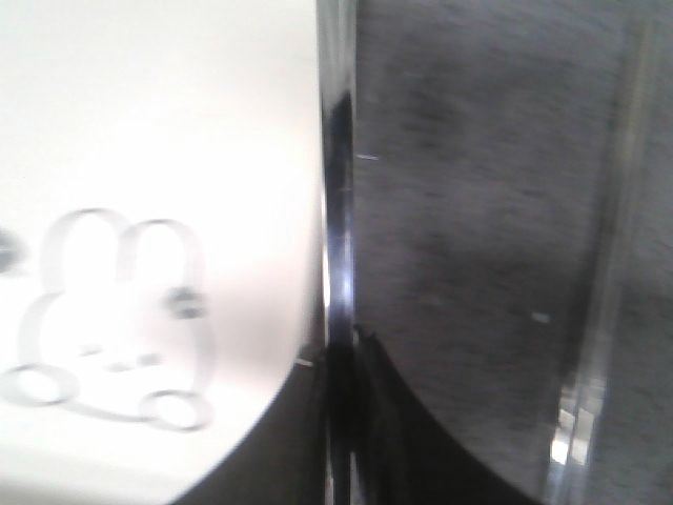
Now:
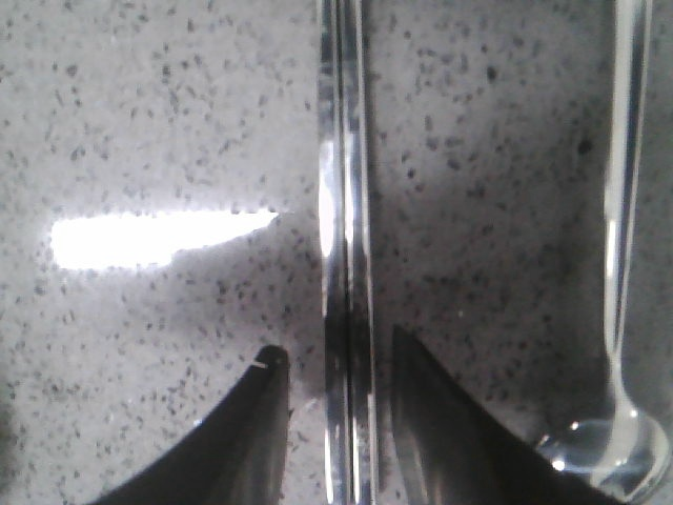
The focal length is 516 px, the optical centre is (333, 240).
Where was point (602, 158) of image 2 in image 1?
out of view
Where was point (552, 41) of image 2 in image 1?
out of view
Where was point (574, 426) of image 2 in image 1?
out of view
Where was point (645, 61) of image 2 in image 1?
out of view
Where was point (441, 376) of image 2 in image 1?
on the gripper
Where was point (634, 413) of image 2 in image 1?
out of view
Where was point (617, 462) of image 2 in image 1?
out of view
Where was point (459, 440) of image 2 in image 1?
on the gripper
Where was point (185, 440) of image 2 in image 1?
on the gripper
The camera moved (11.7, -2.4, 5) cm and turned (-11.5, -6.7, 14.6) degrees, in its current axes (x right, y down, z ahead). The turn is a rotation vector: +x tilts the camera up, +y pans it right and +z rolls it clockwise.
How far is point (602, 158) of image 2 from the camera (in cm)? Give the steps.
Same point in image 1: out of view, so can't triangulate
Depth ≈ 12.0 cm
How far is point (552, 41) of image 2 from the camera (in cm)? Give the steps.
Same point in image 1: out of view, so can't triangulate
Depth ≈ 11.5 cm
